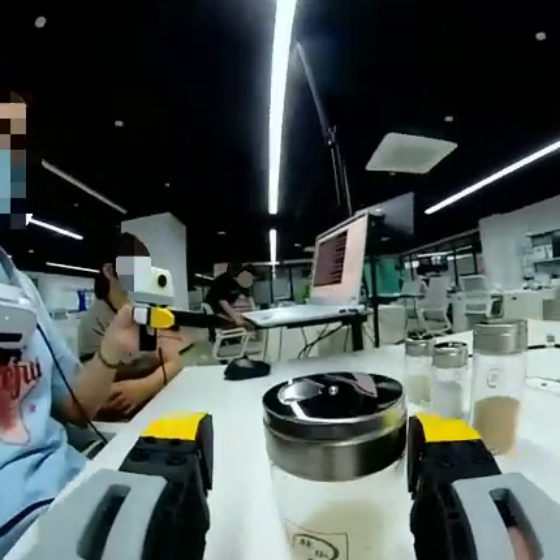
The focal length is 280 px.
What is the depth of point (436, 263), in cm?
471.1
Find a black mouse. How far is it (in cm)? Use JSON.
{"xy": [241, 369], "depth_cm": 54.8}
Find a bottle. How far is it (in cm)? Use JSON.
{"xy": [499, 366], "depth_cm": 18.9}
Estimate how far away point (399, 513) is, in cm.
14.4
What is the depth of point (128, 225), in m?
4.195
